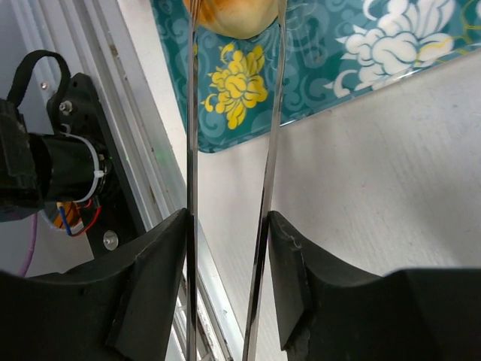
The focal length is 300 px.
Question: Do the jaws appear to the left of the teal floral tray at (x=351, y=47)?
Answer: yes

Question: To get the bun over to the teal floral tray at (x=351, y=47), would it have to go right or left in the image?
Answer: right

